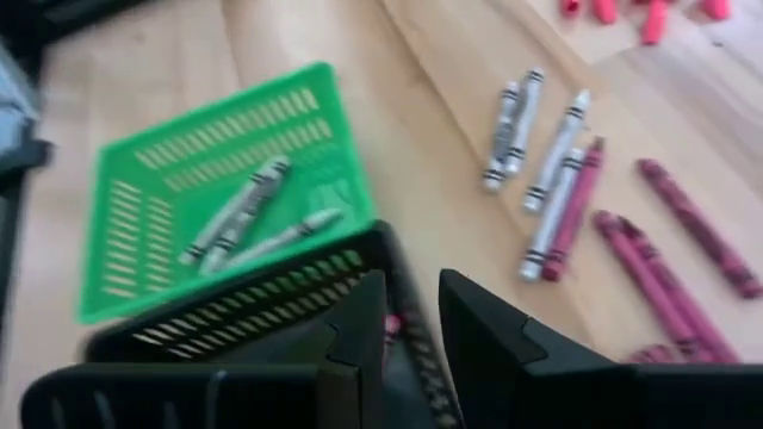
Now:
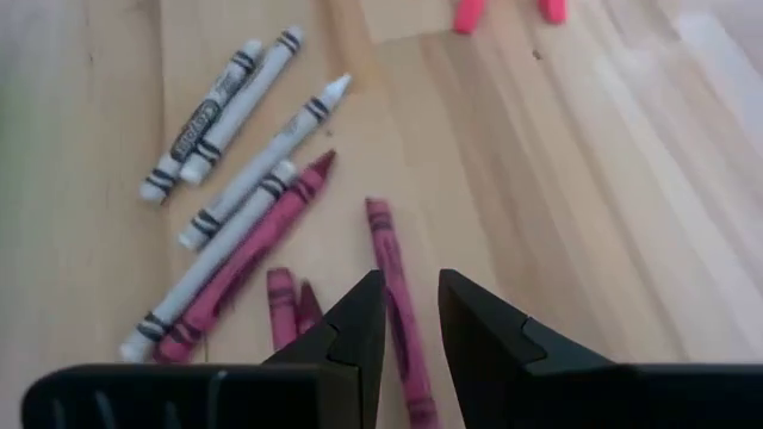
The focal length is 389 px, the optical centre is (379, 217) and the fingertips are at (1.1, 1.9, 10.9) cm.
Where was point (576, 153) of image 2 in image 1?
out of view
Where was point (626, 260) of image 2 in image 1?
out of view
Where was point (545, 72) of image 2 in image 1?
[729, 54]
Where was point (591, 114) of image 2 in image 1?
out of view
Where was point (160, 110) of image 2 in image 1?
[463, 137]
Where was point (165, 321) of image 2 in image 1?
[543, 252]
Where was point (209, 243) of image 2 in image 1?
[547, 204]
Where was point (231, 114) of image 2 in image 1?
[523, 128]
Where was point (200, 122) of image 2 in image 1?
[505, 137]
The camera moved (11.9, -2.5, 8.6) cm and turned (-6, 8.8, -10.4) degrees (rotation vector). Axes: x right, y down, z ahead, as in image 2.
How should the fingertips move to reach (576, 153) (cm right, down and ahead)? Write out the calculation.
In image 1: out of view, so can't triangulate
Depth by eye: about 15.2 cm
Right of the camera = (x - centre x) * depth / focal length = (576 - 379) * 15.2 / 389 = 7.7 cm
Down from the camera = (y - centre y) * depth / focal length = (153 - 217) * 15.2 / 389 = -2.5 cm
From the fingertips = (right, down, depth) - fingertips = (7.7, -2.5, 15.2) - (1.1, 1.9, 10.9) = (6.6, -4.4, 4.3) cm
Is that point where the fingertips would close? no
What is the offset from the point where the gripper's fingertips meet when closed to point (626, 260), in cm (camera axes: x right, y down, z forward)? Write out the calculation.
In image 1: out of view, so can't triangulate
Depth by eye: about 13.6 cm
Right of the camera = (x - centre x) * depth / focal length = (626 - 379) * 13.6 / 389 = 8.6 cm
Down from the camera = (y - centre y) * depth / focal length = (260 - 217) * 13.6 / 389 = 1.5 cm
From the fingertips = (right, down, depth) - fingertips = (8.6, 1.5, 13.6) - (1.1, 1.9, 10.9) = (7.5, -0.4, 2.7) cm
Is that point where the fingertips would close? no
